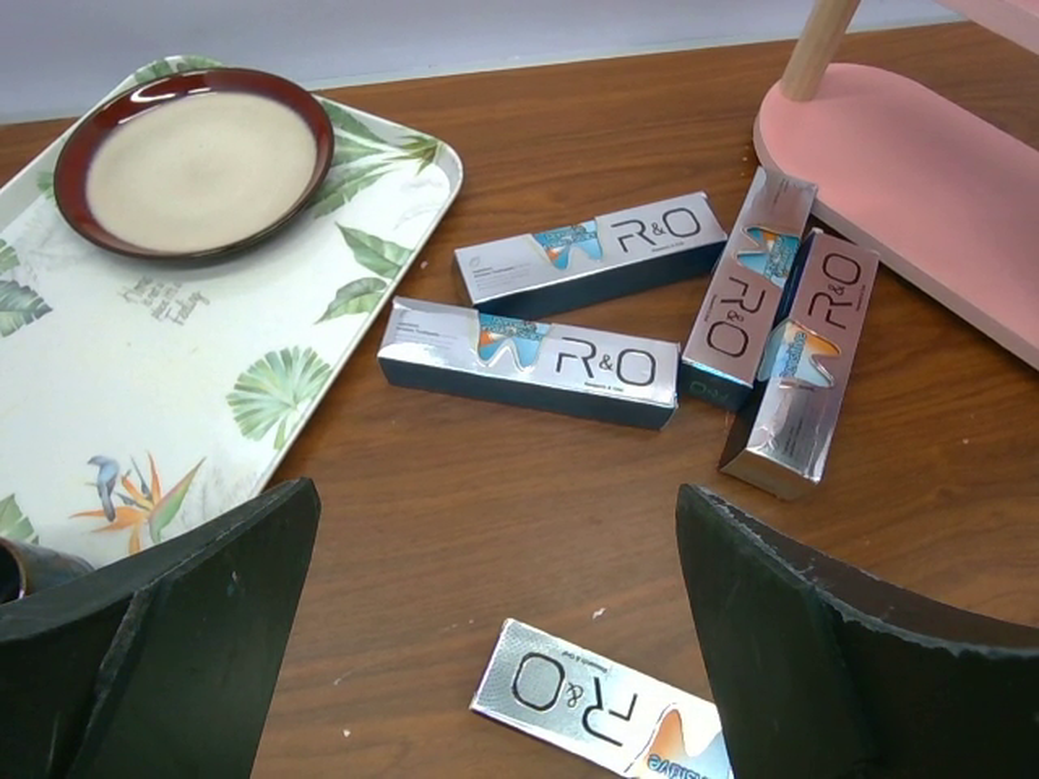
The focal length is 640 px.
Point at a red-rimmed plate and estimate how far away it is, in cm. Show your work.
Pixel: (200, 161)
Edges: (56, 192), (331, 137)
Apparent span = √((331 − 56)² + (192 − 137)²) = 280 px
Real span ≈ 20.0 cm
Depth = focal length × real span / apparent span = 640 × 20.0 / 280 = 45.7 cm
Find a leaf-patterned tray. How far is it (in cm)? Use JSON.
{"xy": [159, 385], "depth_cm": 41.1}
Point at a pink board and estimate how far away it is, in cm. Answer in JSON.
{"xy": [926, 185], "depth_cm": 48.7}
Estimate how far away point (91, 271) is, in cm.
44.9
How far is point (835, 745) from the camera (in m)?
0.075
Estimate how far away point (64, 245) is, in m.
0.458
